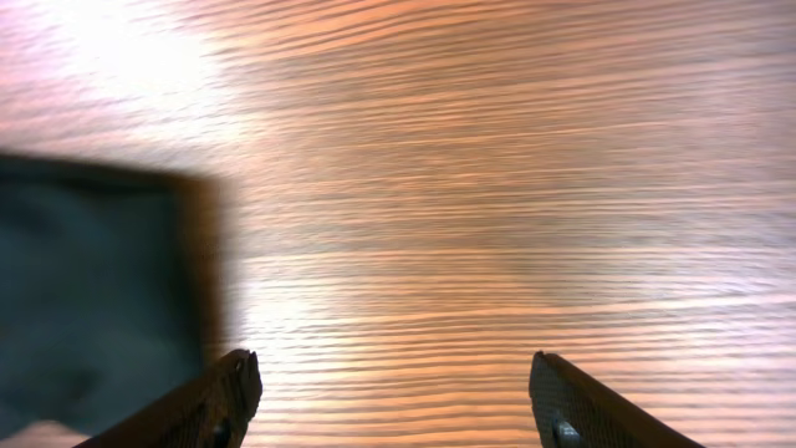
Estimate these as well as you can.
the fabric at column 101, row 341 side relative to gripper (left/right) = Left.
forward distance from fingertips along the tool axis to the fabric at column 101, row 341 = 10 cm.
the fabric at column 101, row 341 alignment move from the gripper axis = 16 cm to the left; 8 cm down.
